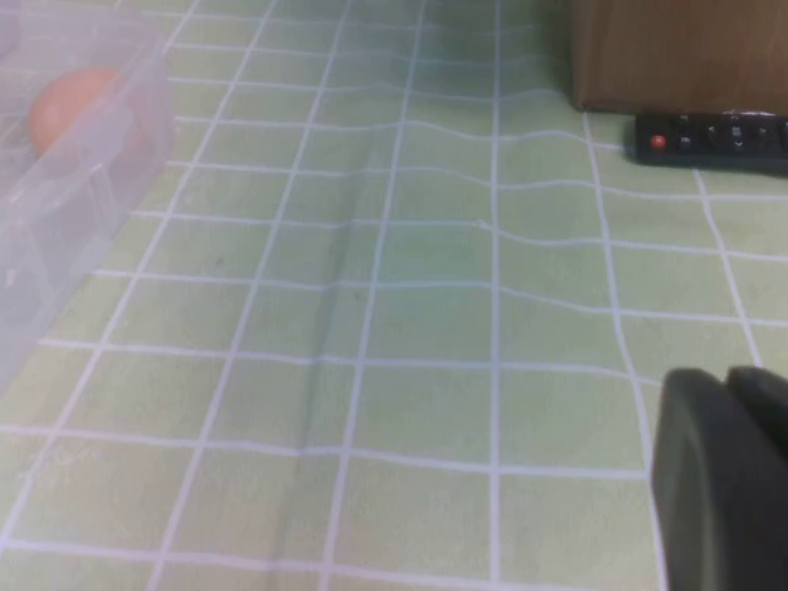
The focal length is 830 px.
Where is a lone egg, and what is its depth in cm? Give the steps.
Position in the image: (69, 105)
Edges: (31, 135), (99, 69)
Size in the image = √((99 − 31)² + (135 − 69)²) = 95 px
True size ≈ 4.0 cm
Depth = focal length × true size / size in the image = 830 × 4.0 / 95 = 34.9 cm
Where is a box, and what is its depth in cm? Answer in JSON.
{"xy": [44, 219], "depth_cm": 28.2}
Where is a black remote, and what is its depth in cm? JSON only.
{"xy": [742, 142], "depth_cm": 39.4}
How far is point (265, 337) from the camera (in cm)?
30.6
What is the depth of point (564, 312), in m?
0.315
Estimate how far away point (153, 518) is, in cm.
24.9
